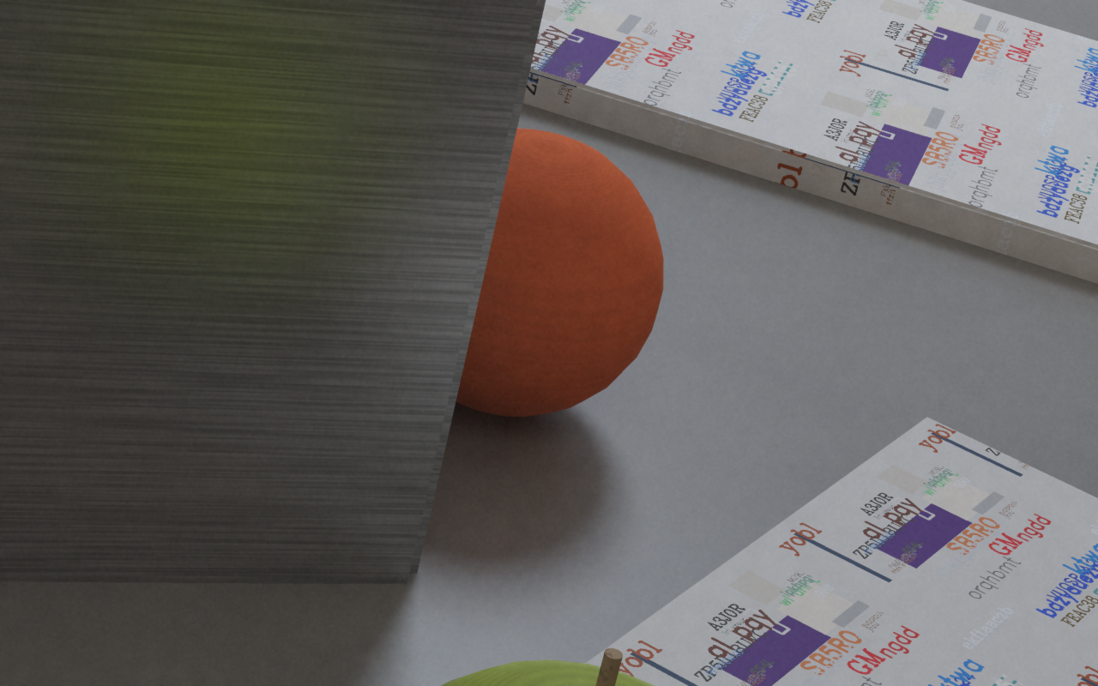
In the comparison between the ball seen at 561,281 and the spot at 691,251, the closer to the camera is the ball seen at 561,281.
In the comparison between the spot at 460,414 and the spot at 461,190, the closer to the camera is the spot at 461,190.
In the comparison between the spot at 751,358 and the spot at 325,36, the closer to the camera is the spot at 325,36.
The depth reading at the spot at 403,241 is 19.0 inches.
